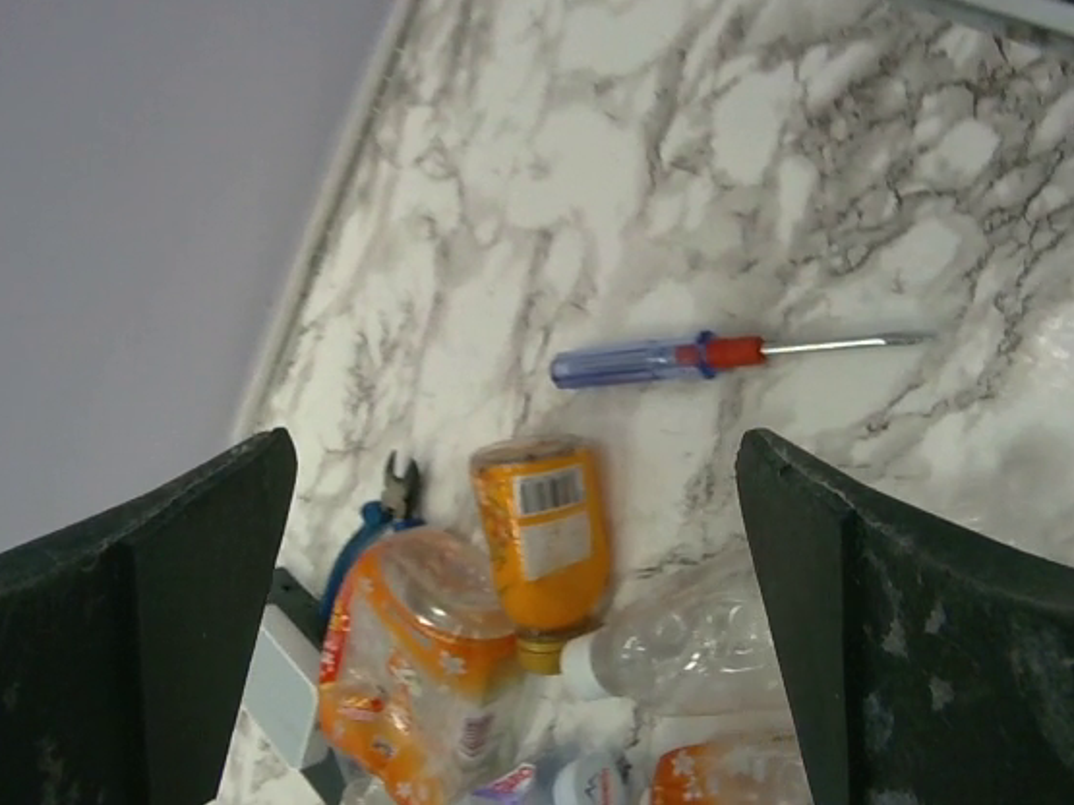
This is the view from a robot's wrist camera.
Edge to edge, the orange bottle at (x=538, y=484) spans 2 in.
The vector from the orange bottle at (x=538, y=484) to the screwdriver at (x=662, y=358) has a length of 3 in.
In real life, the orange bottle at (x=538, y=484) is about 4 in long.
